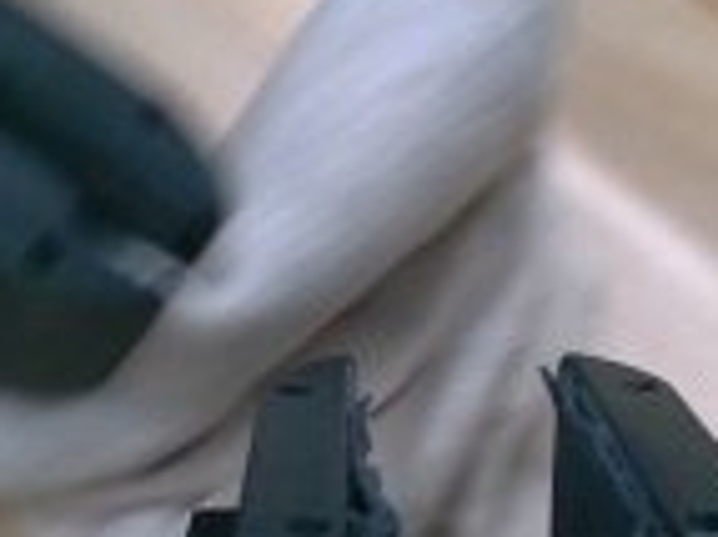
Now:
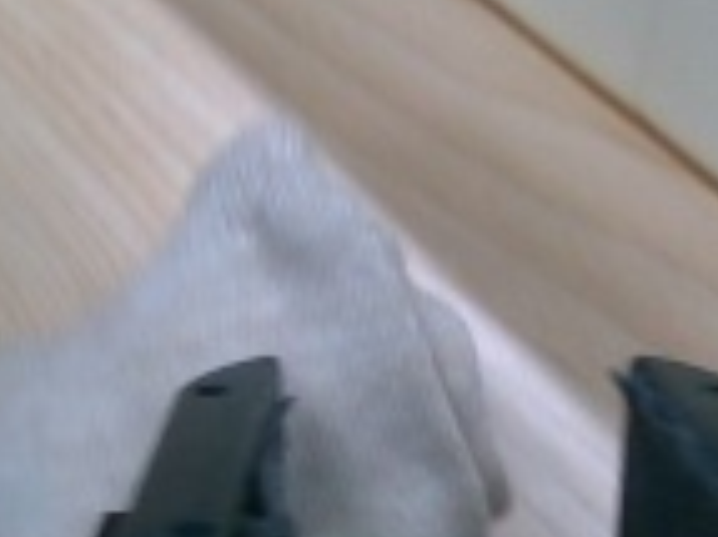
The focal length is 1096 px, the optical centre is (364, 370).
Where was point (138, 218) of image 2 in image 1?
hidden
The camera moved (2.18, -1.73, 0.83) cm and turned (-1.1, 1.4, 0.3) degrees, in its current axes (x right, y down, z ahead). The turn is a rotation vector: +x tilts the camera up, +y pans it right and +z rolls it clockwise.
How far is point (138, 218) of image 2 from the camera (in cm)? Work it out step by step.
Same point in image 1: hidden, so can't triangulate
Depth by eye ≈ 16.2 cm
